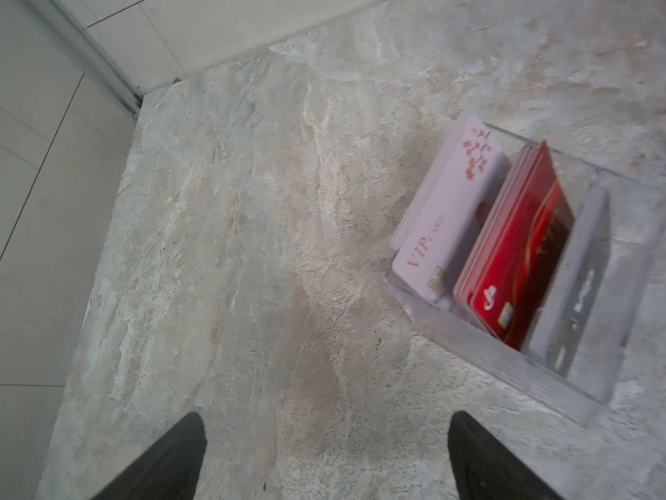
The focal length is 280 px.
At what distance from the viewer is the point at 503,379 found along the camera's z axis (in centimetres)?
15.6

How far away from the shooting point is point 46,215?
311mm

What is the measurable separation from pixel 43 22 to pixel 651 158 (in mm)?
608

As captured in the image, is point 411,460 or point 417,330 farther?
point 417,330

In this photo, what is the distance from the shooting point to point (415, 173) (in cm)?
23.7

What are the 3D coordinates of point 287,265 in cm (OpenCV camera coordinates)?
(-3.9, 1.3, 23.2)

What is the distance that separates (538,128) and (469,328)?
0.183 meters

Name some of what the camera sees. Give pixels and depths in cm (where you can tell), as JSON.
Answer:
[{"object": "clear box", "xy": [502, 368]}, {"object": "credit cards", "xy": [519, 242], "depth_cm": 13.9}]

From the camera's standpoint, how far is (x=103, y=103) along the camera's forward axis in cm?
40.3

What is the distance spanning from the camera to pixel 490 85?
0.837 feet

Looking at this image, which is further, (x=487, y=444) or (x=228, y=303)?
(x=228, y=303)

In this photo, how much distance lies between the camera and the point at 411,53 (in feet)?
0.977

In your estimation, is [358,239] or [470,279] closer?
[470,279]

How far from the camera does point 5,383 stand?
0.813 ft

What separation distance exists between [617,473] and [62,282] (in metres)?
0.491

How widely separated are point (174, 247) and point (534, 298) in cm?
29.3

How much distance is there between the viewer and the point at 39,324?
283 millimetres

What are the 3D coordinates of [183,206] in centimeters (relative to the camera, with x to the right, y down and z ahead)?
(-15.8, -4.3, 29.3)
